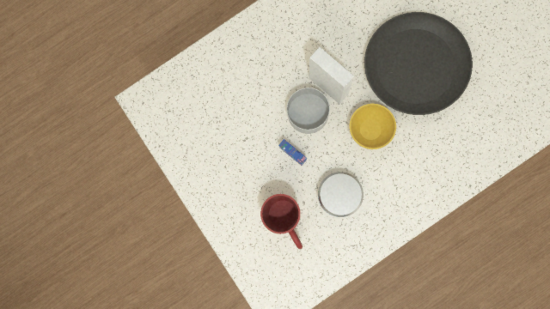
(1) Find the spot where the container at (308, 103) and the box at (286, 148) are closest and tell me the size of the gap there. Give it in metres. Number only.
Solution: 0.032
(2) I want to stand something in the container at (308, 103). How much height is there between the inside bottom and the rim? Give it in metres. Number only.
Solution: 0.042
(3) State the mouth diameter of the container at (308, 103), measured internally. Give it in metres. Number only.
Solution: 0.079
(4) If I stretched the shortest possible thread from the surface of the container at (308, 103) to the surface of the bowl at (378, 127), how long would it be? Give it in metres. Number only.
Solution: 0.041
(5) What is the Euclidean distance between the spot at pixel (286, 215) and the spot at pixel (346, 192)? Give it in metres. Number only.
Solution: 0.125
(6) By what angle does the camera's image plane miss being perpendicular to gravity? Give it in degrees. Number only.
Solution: 8
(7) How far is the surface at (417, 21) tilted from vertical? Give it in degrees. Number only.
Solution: 54
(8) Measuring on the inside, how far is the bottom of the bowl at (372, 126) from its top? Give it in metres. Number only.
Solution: 0.034
